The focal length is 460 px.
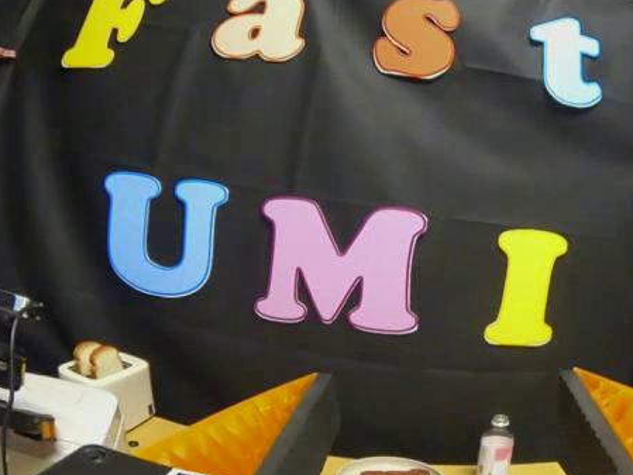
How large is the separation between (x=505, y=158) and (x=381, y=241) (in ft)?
1.167

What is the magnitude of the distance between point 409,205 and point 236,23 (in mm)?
706

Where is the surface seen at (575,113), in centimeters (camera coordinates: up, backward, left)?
(33.9, -93.5, -62.5)

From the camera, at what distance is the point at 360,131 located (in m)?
0.992

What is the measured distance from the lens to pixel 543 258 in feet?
2.986

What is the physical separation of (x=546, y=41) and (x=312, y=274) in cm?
88.9

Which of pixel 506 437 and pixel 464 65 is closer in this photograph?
pixel 506 437

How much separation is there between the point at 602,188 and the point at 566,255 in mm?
213

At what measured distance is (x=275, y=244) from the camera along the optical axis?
996 millimetres

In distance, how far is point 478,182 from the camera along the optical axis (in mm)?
947

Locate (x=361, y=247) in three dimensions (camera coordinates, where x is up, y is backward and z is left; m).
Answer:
(-0.024, -0.966, -0.095)

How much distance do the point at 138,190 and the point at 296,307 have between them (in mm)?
494

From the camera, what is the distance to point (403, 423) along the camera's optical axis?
0.934m

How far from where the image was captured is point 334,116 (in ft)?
3.292

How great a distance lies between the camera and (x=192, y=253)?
103.0cm

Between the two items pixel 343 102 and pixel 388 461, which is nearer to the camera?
pixel 388 461

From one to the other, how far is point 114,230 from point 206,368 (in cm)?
42.3

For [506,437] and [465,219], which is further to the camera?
[465,219]

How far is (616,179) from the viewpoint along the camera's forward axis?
901 millimetres

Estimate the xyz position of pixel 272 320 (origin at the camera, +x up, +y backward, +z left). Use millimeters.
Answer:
(-209, -994, 104)

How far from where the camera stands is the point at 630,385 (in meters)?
0.861
